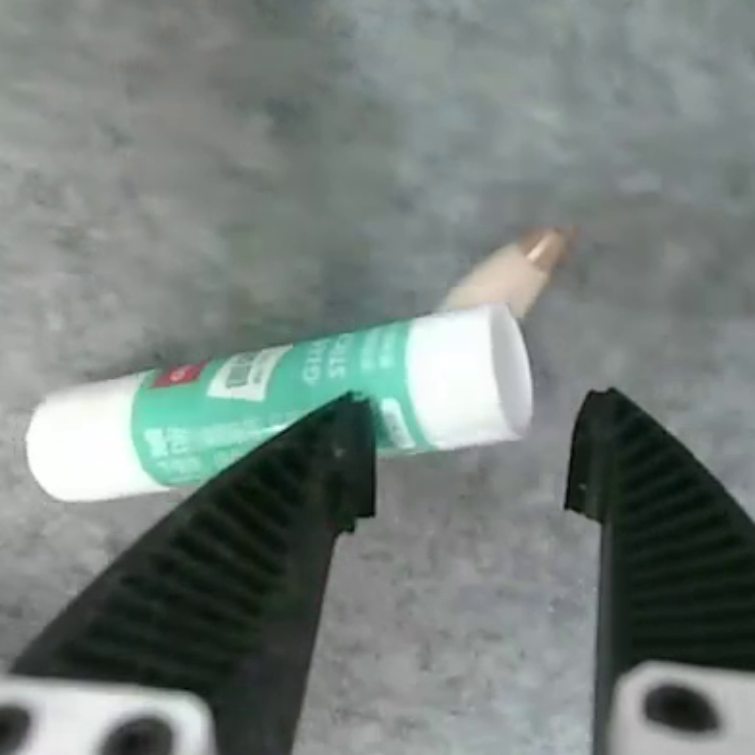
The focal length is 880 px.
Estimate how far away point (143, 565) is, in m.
0.096
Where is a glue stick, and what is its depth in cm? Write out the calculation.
Location: (276, 395)
Edge pixels: (27, 451), (529, 367)
Apparent size = sqrt((529 - 27)^2 + (451 - 367)^2) = 509 px
Actual size ≈ 8.3 cm
Distance from the camera = focal length * actual size / apparent size = 880 * 8.3 / 509 = 14.3 cm
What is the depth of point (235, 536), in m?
0.101
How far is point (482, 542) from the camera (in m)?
0.170
